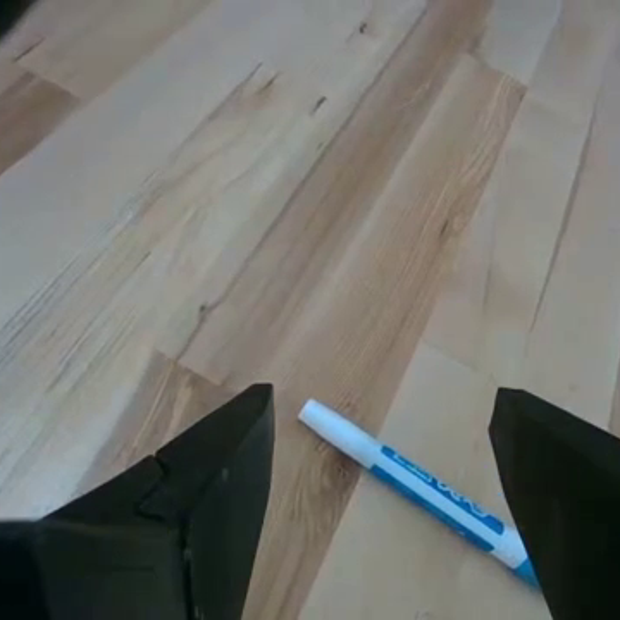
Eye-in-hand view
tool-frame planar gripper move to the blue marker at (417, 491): right 1.7 centimeters / down 6.5 centimeters
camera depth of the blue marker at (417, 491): 18.8 centimeters
